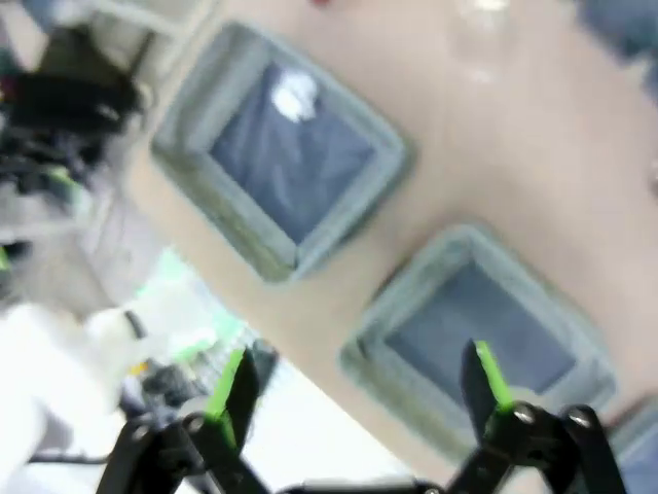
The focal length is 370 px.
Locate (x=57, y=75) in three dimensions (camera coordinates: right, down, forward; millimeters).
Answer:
(-993, -664, 1031)

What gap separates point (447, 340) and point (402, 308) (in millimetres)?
70

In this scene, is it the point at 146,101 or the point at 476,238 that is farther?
the point at 146,101

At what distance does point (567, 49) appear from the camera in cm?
33.1

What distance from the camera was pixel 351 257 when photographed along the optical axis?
1.557ft

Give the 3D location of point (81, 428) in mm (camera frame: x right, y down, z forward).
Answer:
(-366, 260, 443)

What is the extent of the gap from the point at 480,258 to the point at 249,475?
0.382 metres

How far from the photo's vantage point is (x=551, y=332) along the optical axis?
15.29 inches

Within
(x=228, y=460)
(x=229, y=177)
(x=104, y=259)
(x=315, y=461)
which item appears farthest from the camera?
(x=104, y=259)

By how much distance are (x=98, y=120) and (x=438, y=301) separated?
1611mm

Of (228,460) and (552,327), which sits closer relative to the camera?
(228,460)

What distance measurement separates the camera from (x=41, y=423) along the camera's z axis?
418 millimetres

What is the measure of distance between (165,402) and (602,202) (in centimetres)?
95.9

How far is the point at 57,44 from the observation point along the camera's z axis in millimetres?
1176

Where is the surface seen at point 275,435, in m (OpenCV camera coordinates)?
(-0.111, 0.394, 0.761)

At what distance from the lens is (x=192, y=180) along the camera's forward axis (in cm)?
49.9

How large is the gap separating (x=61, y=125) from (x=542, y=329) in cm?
166.7

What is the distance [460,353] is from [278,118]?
379 mm

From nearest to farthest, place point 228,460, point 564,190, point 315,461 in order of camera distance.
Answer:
point 228,460 < point 564,190 < point 315,461

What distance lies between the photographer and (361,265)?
1.543ft

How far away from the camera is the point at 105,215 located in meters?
1.912

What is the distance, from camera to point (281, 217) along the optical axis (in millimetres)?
495

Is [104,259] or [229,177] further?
[104,259]
